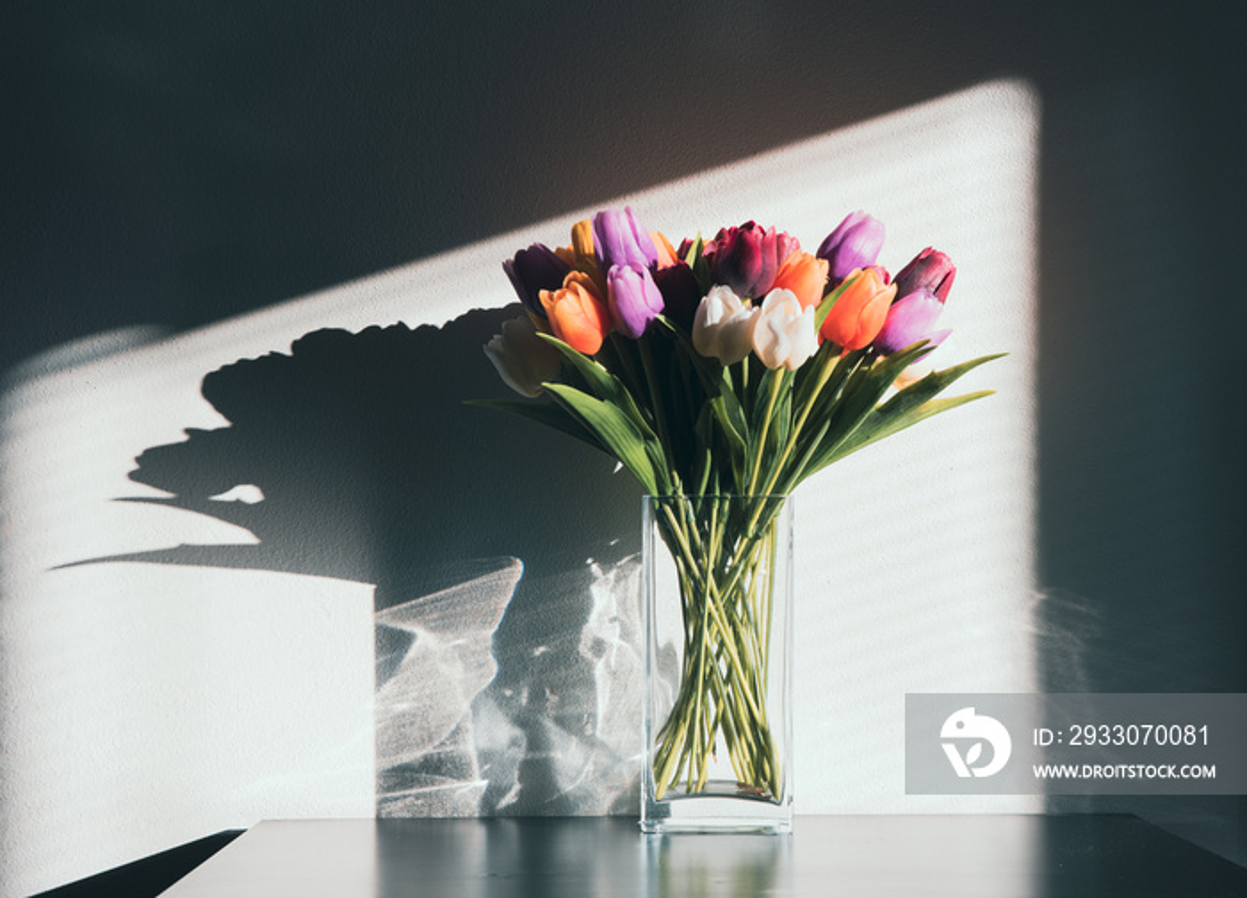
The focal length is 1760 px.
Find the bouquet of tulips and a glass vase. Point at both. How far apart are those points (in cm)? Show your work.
Bouquet of tulips: at (725, 412), depth ≈ 118.4 cm
Glass vase: at (717, 663), depth ≈ 122.1 cm
Difference across the image ≈ 17.4 cm
Depth difference = 122.1 - 118.4 = 3.7 cm
Straight-line distance = √(difference across the image² + depth difference²) = √(17.4² + 3.7²) = 17.8 cm
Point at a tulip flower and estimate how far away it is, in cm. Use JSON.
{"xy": [749, 257], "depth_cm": 116.6}
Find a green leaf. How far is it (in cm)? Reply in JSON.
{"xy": [895, 408], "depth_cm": 121.6}
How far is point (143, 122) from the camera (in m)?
1.373
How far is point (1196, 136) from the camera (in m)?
1.388
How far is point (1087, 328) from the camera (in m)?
1.378
